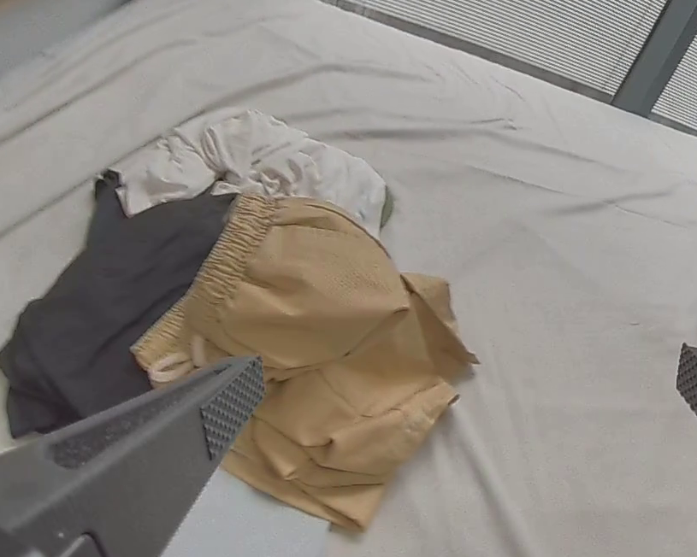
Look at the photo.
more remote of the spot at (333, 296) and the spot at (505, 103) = spot at (505, 103)
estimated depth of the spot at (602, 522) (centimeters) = 40.1
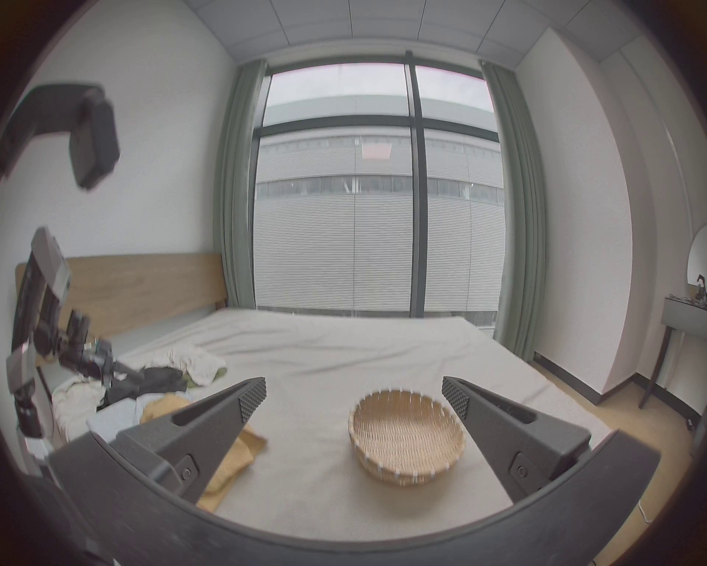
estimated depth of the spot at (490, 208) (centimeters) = 126.5
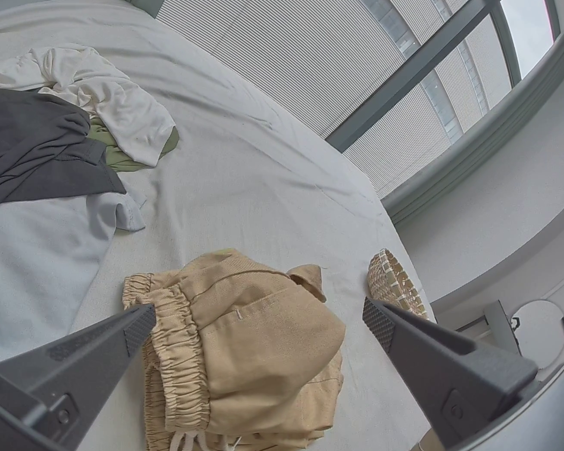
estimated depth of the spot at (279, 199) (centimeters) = 52.3
